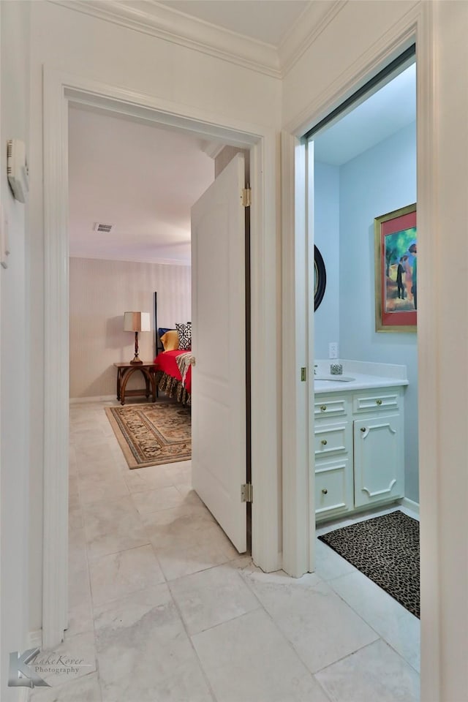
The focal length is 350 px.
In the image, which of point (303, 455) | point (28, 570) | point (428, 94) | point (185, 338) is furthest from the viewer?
point (185, 338)

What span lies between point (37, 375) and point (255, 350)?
946 mm

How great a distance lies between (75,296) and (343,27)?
17.5 feet

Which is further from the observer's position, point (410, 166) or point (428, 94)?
point (410, 166)

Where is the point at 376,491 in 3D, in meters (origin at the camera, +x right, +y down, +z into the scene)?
(0.90, 0.88, 2.24)

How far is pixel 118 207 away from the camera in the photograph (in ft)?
12.2

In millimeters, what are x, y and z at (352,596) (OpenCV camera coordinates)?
(520, 1074, 1552)

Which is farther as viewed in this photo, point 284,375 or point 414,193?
point 414,193

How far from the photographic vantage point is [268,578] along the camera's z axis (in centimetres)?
167

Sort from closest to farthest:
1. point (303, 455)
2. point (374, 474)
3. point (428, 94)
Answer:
1. point (428, 94)
2. point (303, 455)
3. point (374, 474)

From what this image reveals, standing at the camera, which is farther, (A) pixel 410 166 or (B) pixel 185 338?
(B) pixel 185 338

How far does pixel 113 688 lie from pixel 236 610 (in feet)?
1.68

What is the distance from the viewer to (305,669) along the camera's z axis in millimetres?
1204

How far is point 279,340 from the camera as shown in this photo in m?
1.73

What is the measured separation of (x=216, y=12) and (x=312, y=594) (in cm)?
252

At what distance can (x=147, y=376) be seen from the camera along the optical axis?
5852 millimetres

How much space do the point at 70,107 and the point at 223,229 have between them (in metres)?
0.86

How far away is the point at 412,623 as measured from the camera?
4.59 ft

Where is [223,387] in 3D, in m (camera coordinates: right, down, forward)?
(-0.06, 0.21, 2.03)

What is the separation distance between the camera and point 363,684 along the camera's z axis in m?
1.15

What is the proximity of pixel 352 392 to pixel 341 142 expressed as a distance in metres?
1.82

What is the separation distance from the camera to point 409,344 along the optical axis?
2385 millimetres

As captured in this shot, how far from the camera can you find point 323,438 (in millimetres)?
2061
